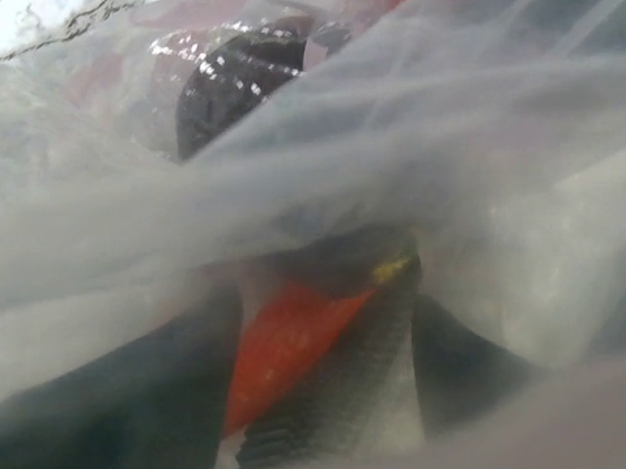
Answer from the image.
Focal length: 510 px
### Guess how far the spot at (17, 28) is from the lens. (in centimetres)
Maybe 16.6 cm.

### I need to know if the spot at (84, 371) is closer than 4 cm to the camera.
no

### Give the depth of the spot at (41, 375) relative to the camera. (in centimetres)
The depth is 16.3 cm.

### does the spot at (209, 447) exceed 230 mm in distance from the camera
no

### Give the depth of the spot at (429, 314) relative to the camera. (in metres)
0.124 m.

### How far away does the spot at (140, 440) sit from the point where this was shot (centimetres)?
The camera is 7.9 cm from the spot at (140, 440).

